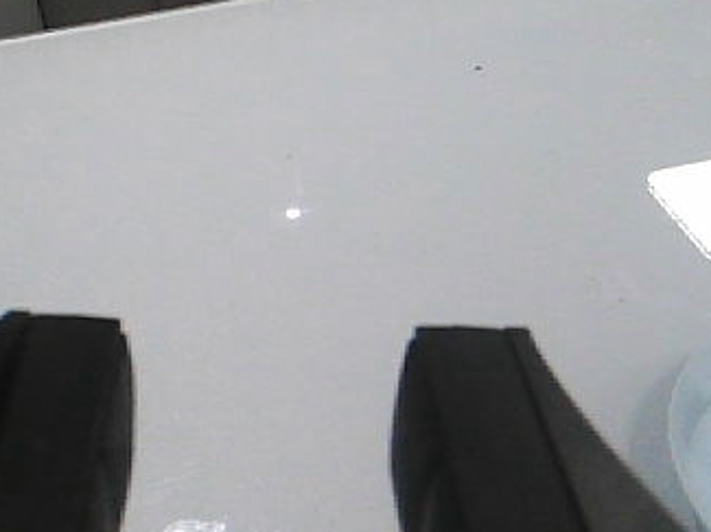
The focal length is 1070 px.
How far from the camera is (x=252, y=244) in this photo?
2.031ft

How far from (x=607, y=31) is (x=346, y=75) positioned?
0.627 ft

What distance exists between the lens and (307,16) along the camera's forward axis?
0.84m

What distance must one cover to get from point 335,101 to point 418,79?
62 millimetres

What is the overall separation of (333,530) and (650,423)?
14.9cm

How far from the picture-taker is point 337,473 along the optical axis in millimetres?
487

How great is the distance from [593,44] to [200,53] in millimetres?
291

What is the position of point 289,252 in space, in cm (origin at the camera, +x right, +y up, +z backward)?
(-3.7, 0.7, -60.9)

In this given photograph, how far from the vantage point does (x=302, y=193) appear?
2.145 feet

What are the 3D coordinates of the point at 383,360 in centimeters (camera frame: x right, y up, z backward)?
(1.4, -4.6, -53.9)

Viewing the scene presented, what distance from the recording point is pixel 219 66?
2.580 feet

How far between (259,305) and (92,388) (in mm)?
476

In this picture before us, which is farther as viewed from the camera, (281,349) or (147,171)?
(147,171)

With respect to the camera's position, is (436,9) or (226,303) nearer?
(226,303)

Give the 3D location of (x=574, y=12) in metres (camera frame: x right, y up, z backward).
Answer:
(0.165, 0.191, -0.809)

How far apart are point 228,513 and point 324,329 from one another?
0.12 metres

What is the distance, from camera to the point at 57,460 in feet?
0.30

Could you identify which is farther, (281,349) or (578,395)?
(281,349)

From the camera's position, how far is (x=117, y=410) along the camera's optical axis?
0.10 m

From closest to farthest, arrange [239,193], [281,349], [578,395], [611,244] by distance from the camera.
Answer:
[578,395] → [281,349] → [611,244] → [239,193]

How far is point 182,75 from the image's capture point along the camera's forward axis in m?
0.78

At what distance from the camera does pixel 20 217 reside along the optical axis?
0.66 meters

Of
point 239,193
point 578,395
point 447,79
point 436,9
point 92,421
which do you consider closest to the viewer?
point 92,421
